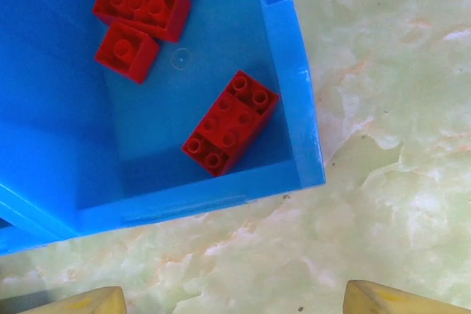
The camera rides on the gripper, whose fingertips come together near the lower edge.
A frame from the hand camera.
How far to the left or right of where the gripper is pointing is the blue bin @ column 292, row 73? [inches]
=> Just about 0.8 inches right.
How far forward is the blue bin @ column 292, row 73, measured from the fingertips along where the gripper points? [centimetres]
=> That'd be 4.1 centimetres.
